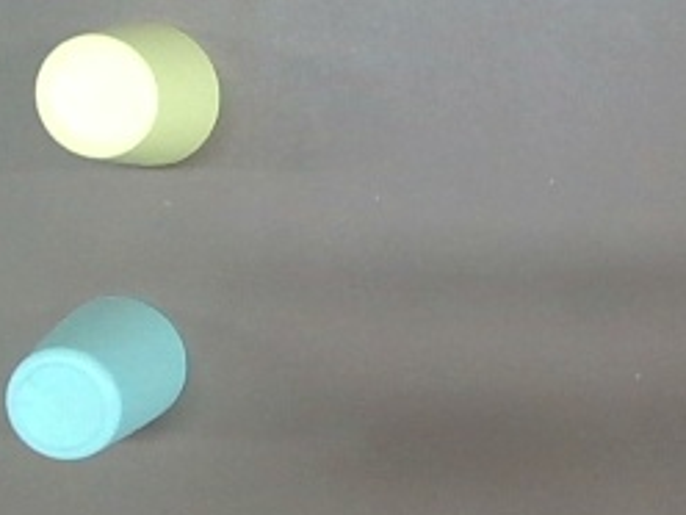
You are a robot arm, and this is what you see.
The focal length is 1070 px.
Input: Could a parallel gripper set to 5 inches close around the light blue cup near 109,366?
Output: Yep.
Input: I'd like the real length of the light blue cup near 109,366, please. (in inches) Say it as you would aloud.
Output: Four inches.
